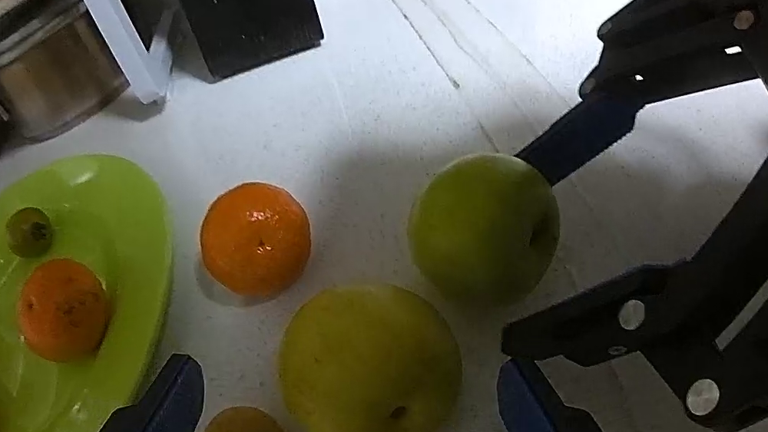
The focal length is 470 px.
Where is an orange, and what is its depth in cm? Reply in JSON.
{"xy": [255, 240], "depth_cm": 15.8}
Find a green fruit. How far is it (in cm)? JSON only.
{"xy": [370, 361], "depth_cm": 11.0}
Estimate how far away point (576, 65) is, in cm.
23.3
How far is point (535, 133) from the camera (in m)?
0.205
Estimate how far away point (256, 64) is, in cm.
29.6
